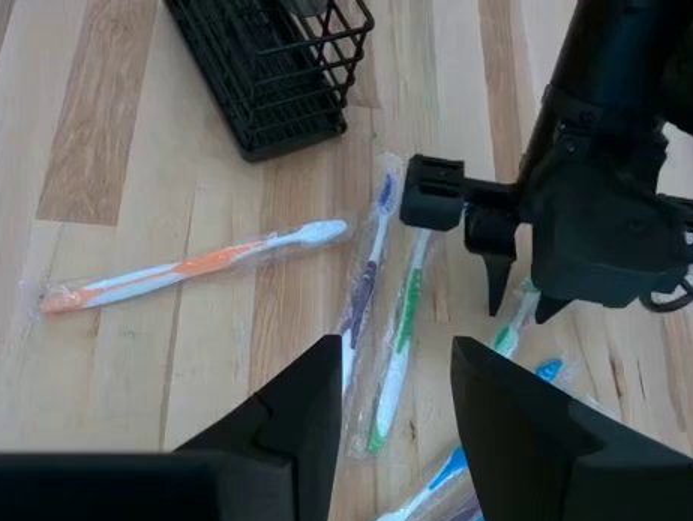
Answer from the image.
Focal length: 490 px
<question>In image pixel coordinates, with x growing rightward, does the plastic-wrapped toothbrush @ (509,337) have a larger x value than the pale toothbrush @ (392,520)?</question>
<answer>yes</answer>
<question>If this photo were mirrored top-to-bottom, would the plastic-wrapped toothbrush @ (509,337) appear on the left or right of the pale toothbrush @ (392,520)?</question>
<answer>right</answer>
